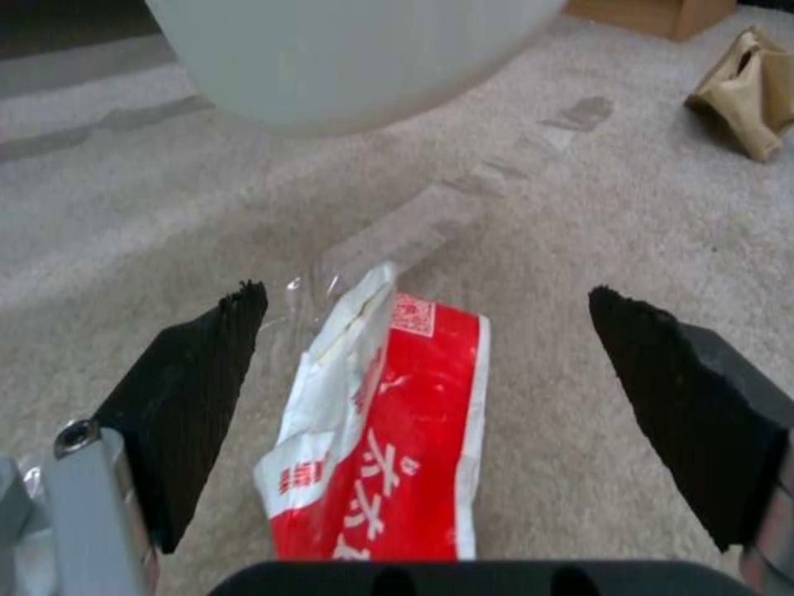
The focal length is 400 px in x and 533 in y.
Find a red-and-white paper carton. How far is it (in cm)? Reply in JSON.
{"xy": [368, 477], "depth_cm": 16.9}
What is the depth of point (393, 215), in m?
0.339
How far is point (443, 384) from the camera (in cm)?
21.0
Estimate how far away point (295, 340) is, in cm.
24.6
